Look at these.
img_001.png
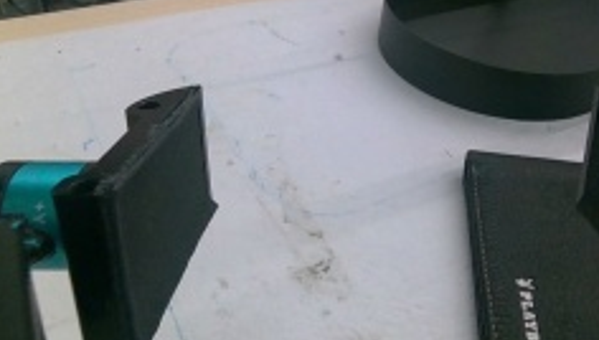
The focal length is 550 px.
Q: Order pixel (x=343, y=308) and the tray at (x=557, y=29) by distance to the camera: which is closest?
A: Pixel (x=343, y=308).
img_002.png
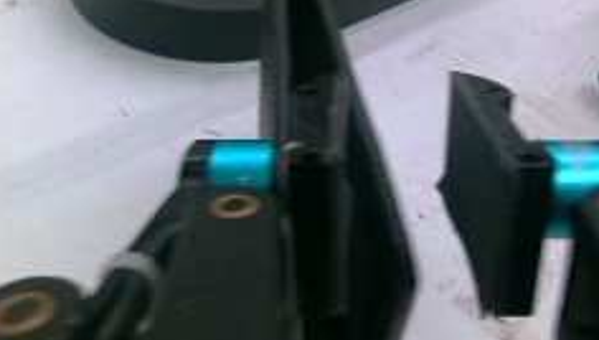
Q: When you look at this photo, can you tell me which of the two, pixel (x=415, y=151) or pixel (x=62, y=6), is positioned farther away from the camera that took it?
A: Pixel (x=62, y=6).
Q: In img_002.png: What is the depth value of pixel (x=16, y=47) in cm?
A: 26.3 cm.
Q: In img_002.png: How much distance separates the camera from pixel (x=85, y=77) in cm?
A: 25.4 cm.
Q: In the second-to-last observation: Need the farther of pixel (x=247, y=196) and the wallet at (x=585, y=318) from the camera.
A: Pixel (x=247, y=196).
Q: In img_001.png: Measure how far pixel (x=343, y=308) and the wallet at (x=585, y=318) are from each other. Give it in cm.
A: 8.3 cm.
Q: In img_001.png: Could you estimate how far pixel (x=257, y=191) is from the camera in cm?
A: 24.4 cm.
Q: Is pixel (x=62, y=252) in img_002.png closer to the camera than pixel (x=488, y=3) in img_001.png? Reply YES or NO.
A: YES.
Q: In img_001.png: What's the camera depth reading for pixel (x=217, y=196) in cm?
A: 24.1 cm.
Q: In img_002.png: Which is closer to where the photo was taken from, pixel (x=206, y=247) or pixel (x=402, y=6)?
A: Pixel (x=206, y=247).
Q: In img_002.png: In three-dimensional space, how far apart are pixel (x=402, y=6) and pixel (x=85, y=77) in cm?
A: 18.7 cm.
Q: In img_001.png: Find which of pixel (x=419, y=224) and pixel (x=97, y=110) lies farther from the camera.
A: Pixel (x=97, y=110).
